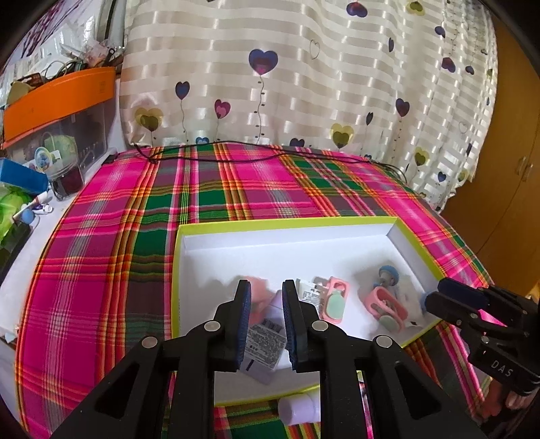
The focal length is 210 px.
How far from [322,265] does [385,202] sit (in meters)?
0.254

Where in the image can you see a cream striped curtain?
(304,74)

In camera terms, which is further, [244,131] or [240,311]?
[244,131]

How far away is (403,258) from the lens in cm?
25.1

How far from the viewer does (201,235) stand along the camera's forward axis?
7.78 inches

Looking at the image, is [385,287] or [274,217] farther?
[274,217]

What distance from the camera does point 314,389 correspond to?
0.111 metres

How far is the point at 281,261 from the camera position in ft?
0.703

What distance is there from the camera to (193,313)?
15.7cm

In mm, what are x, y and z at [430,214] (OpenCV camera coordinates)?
(386, -42, 386)

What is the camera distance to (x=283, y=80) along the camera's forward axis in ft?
1.299

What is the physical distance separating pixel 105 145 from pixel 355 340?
1.979ft

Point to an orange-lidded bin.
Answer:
(57, 98)

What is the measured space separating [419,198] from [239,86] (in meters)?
0.531

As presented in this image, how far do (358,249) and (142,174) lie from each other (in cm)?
36.8

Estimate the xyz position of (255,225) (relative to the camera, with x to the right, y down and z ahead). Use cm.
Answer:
(-1.3, -0.6, 20.8)

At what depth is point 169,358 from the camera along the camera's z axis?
0.211 ft

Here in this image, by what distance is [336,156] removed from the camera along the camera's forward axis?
1.679 feet

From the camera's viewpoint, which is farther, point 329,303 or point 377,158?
point 377,158
